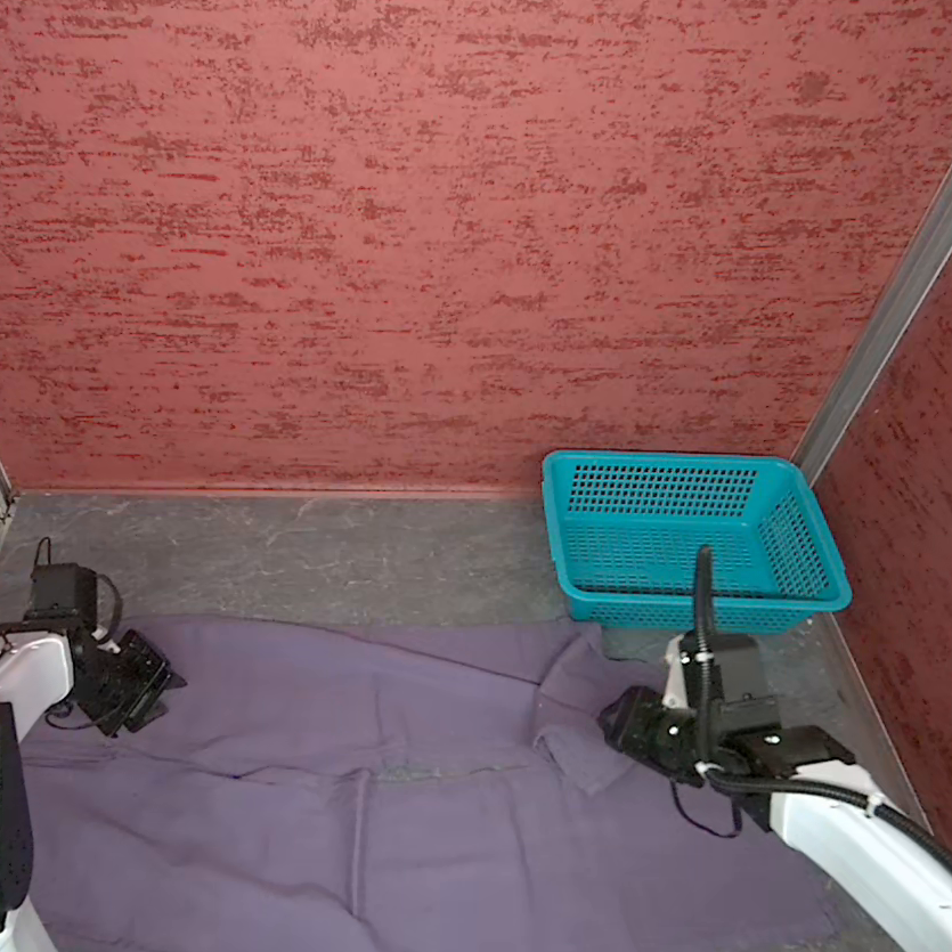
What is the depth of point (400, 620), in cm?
110.4
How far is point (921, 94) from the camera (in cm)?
84.5
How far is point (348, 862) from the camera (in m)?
0.87
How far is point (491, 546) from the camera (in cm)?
118.0
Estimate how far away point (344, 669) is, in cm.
104.7
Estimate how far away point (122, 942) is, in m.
0.83
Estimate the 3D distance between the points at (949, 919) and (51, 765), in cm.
82.8
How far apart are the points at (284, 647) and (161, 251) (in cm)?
49.9
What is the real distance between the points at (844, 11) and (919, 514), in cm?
55.2
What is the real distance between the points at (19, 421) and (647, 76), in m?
0.89
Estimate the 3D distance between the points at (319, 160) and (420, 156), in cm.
10.7
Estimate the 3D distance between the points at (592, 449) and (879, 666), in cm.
47.0
